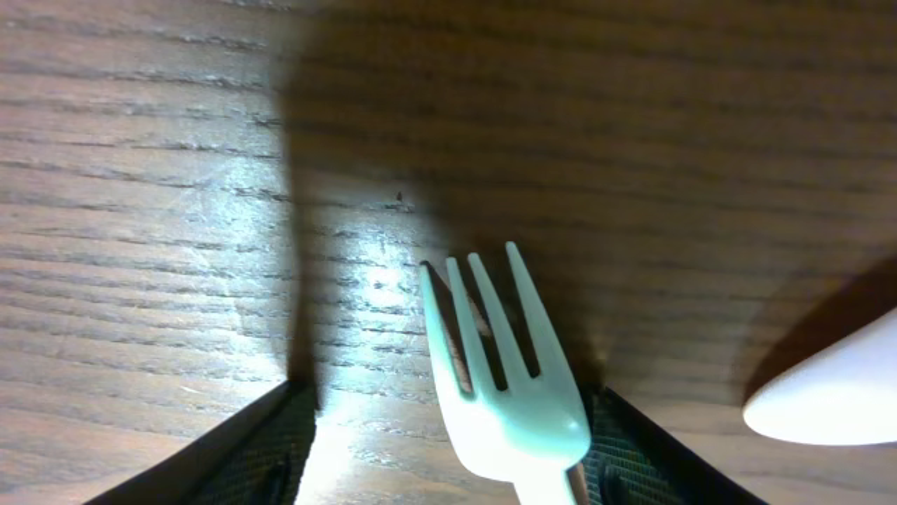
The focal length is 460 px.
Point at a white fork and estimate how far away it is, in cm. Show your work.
Position in the image: (519, 427)
Edge pixels: (438, 400), (568, 366)
Span in pixels = √((568 − 438)² + (400 − 366)²) = 134 px
Real span ≈ 2.5 cm
Depth = focal length × real span ÷ span in pixels = 460 × 2.5 ÷ 134 = 8.6 cm
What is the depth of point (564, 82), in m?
0.063
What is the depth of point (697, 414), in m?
0.098
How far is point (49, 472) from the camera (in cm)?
11.2
